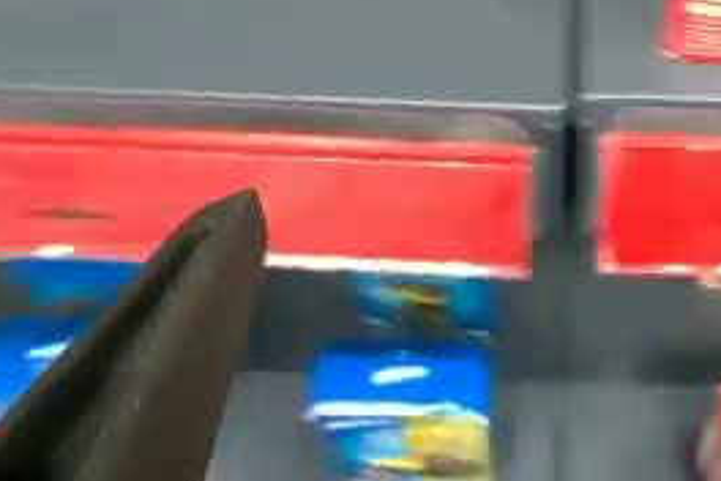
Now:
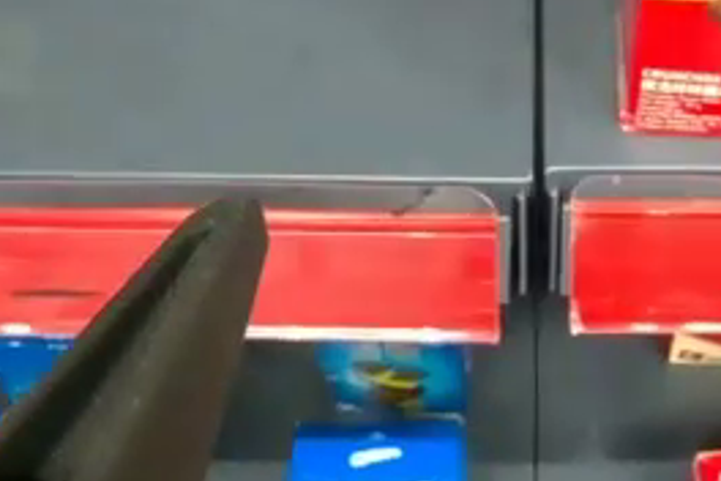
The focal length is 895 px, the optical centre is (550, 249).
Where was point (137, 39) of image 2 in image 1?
out of view
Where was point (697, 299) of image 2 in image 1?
out of view
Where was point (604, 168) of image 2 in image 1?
[644, 97]
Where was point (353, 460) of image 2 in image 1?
[378, 378]
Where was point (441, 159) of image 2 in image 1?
[468, 83]
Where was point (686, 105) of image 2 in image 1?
out of view
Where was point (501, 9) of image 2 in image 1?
out of view
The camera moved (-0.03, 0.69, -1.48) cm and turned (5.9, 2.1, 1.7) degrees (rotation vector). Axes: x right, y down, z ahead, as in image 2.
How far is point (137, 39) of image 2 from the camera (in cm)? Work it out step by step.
In image 1: out of view, so can't triangulate
Depth ≈ 28.1 cm
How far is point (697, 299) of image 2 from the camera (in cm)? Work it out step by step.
In image 1: out of view, so can't triangulate
Depth ≈ 25.0 cm
